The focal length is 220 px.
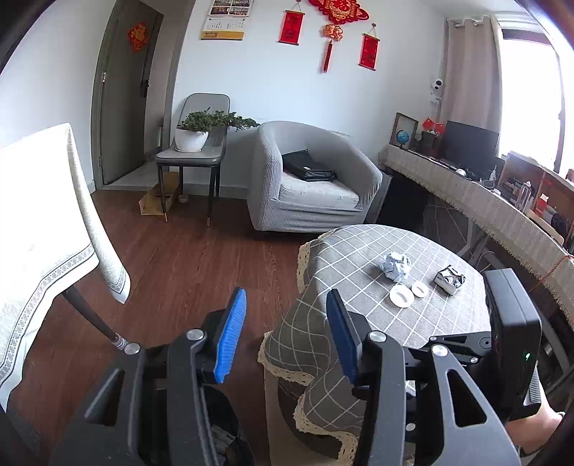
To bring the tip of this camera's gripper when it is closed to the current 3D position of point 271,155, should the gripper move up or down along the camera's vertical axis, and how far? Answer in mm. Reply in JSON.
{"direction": "up", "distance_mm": 409}

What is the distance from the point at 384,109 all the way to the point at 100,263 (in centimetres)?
196.9

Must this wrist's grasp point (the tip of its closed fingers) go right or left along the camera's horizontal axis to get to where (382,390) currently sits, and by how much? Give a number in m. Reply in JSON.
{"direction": "right", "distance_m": 0.030}

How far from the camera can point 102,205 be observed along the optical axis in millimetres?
1319

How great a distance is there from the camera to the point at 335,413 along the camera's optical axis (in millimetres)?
195

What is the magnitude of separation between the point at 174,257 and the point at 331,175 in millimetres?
1031

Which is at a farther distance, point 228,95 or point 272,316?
point 228,95

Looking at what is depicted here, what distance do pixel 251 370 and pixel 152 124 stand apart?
2.714 m

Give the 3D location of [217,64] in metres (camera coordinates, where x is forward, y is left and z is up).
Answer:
(1.168, 0.483, 1.245)

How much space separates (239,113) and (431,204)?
5.606 feet

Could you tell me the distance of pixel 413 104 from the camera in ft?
4.614

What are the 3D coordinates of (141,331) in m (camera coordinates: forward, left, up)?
(0.644, 0.538, -0.351)

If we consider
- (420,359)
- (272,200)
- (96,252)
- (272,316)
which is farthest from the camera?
(272,200)

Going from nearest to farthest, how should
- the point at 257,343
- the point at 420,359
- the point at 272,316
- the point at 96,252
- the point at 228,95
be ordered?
1. the point at 420,359
2. the point at 96,252
3. the point at 257,343
4. the point at 272,316
5. the point at 228,95

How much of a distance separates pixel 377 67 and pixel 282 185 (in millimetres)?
1325

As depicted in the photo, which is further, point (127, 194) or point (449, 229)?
point (127, 194)

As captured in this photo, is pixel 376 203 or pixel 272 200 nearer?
pixel 272 200

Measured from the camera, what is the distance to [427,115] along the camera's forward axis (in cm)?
145.6

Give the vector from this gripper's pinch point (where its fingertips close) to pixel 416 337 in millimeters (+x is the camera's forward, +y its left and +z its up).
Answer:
(104, -175, -98)

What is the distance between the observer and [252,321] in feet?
2.669

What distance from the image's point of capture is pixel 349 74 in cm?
128.3

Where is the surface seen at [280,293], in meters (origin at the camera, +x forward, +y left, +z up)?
(0.970, 0.023, -0.251)

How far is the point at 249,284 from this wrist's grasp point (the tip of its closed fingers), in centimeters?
88.3

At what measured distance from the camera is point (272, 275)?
1.063 m

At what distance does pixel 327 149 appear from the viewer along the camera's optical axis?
1.425 metres

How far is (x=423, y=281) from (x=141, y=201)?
1.579m

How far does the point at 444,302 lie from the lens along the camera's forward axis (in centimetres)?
30.3
